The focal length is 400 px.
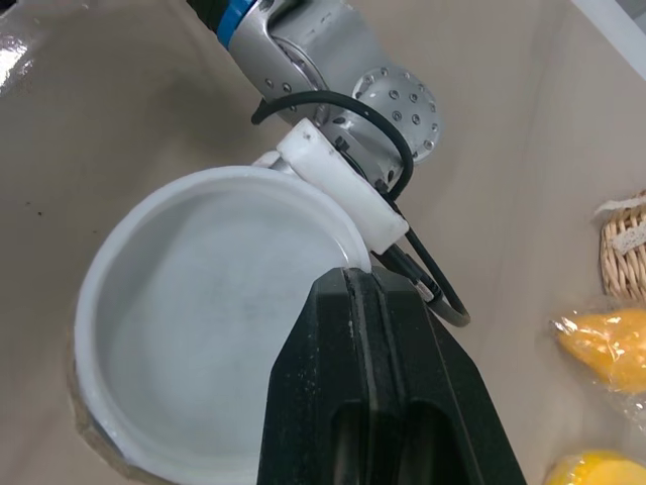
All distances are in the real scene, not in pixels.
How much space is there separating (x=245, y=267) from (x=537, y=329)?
316mm

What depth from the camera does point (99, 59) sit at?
0.715 feet

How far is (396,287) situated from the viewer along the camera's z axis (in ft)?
0.25

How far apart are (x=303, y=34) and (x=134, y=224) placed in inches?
5.78

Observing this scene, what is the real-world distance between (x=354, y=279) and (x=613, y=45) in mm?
667

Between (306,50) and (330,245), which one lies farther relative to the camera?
(306,50)

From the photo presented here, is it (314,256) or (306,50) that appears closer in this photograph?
(314,256)

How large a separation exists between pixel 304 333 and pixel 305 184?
4.5 cm

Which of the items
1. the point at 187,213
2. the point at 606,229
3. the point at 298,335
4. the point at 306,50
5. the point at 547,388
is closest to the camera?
the point at 298,335

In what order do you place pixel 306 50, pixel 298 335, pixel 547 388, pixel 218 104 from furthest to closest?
pixel 547 388 > pixel 218 104 > pixel 306 50 > pixel 298 335

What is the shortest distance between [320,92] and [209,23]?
0.08 meters

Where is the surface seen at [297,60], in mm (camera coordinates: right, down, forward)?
(-14, -91, 194)

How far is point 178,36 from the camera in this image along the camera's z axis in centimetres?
24.1

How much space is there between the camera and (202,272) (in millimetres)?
101

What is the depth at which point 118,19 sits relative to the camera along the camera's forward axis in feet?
0.75

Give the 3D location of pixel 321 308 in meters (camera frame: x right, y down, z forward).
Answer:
(-0.001, 0.011, 0.070)

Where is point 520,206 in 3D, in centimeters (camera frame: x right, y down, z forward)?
(18.1, -3.6, 36.4)

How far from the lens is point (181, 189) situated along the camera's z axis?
9.2cm

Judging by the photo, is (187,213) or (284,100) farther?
(284,100)

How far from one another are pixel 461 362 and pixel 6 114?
0.24 metres

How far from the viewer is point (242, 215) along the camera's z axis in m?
0.10

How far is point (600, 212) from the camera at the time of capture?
0.42m

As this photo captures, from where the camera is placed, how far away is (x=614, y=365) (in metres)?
0.32
